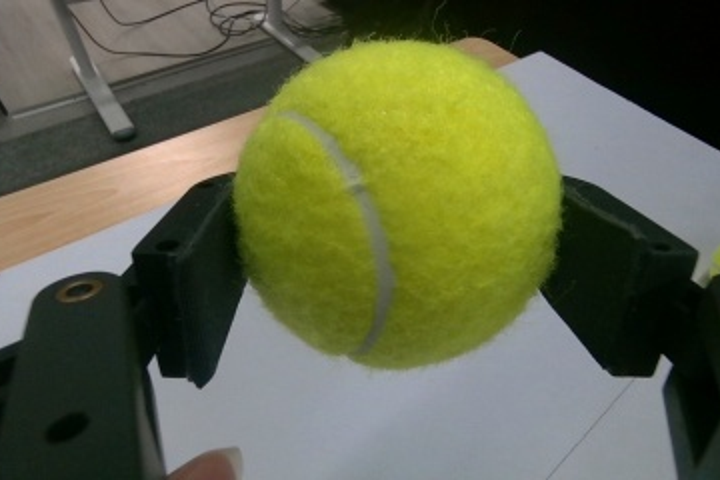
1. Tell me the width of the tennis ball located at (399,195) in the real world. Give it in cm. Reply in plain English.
The span of the tennis ball located at (399,195) from edge to edge is 6.8 centimetres.
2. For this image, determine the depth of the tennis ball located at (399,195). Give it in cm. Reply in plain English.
The tennis ball located at (399,195) is at a depth of 7.6 centimetres.
